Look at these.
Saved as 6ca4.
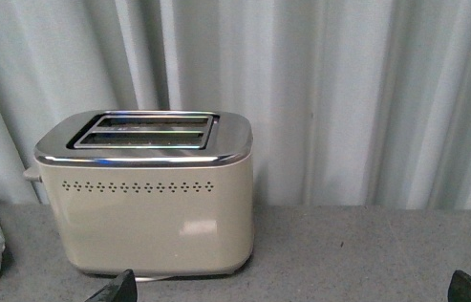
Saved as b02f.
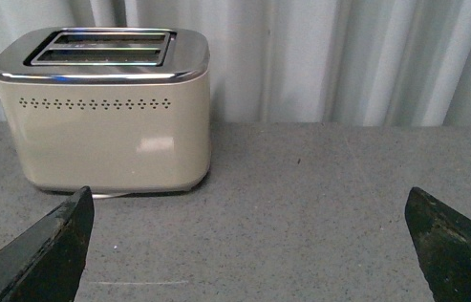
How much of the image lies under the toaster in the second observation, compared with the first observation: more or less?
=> more
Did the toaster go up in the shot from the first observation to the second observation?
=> yes
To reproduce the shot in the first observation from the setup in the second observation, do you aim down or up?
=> up
